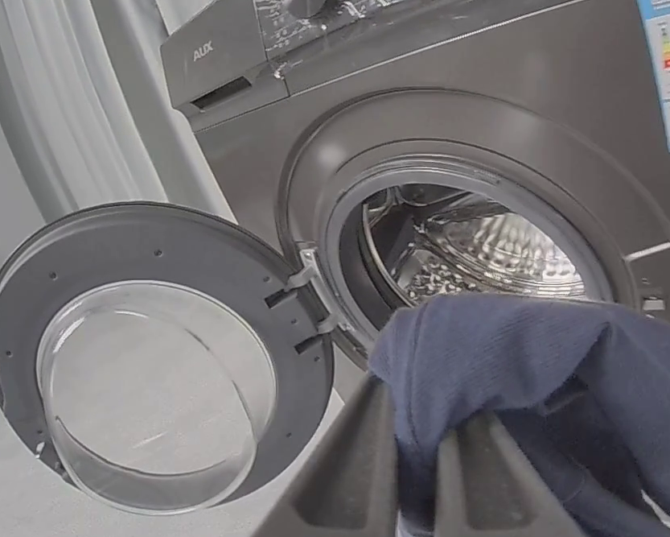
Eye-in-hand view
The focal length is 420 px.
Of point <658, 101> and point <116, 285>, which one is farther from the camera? Point <116, 285>
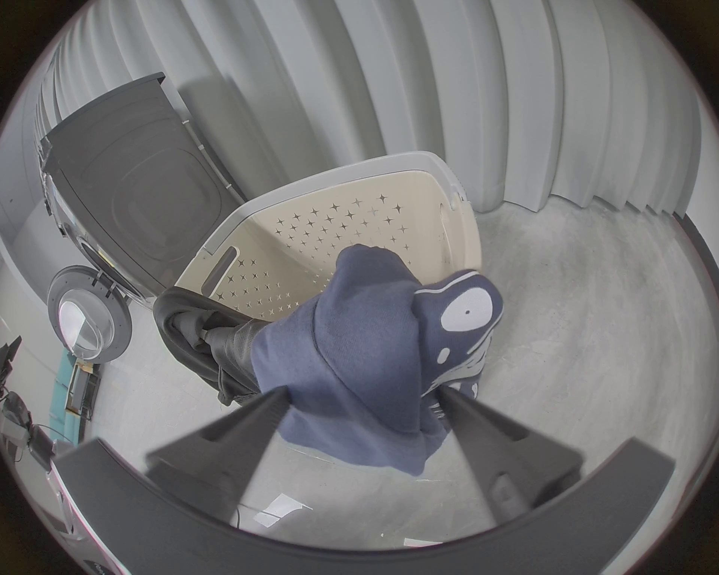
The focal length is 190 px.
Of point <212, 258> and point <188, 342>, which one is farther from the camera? Point <212, 258>
